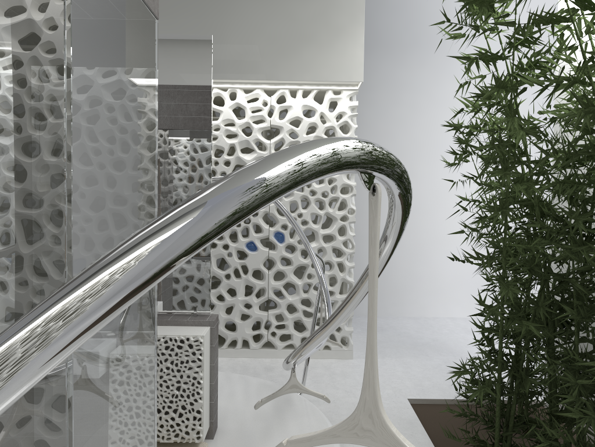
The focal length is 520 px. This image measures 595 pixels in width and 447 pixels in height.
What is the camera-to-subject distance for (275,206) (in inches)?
234

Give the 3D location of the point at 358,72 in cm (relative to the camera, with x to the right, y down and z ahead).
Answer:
(65, -160, 548)

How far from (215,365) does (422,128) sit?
575 centimetres

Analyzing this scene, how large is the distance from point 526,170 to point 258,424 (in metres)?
6.29

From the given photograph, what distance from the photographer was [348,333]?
6009 millimetres

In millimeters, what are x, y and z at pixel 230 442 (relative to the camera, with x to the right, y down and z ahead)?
(-465, 1529, 3602)

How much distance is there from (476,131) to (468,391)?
186cm

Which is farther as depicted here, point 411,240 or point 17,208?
point 411,240

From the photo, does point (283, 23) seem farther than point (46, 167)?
Yes

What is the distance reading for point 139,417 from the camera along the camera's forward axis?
6.12 ft

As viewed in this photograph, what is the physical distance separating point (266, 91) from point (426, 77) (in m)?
3.26

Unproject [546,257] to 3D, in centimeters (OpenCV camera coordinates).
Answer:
(155, 21, 320)

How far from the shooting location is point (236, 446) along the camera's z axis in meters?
3.55

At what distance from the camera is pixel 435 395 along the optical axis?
4.94 m

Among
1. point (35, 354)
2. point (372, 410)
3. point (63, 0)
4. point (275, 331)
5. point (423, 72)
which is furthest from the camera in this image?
point (423, 72)

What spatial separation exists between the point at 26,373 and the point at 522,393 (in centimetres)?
348

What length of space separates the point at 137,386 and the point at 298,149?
1.44 meters

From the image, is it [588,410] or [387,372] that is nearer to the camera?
[588,410]

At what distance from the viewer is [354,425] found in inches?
38.4

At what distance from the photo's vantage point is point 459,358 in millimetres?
6131

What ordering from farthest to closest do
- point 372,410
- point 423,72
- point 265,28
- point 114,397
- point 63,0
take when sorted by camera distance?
point 423,72
point 265,28
point 114,397
point 63,0
point 372,410

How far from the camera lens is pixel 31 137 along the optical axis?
126 cm

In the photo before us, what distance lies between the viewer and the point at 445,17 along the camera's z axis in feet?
12.7
